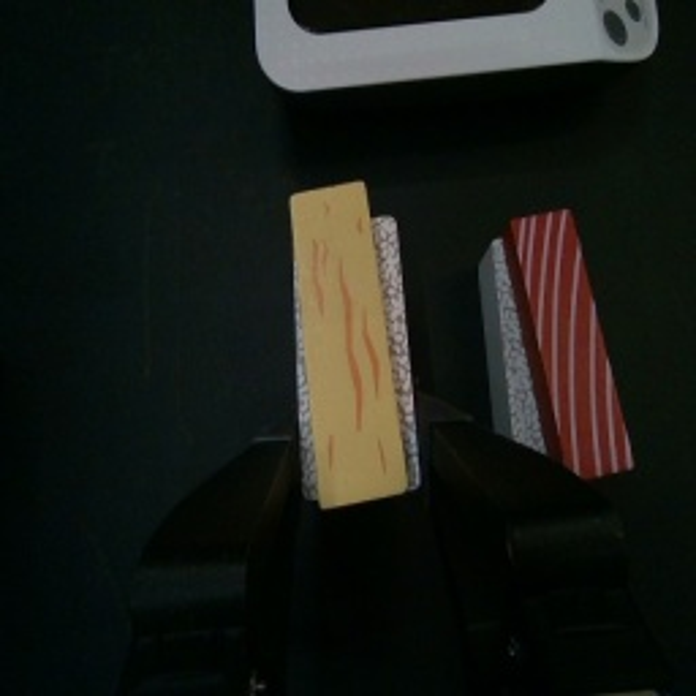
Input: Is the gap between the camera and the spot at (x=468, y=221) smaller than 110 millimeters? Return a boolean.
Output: False
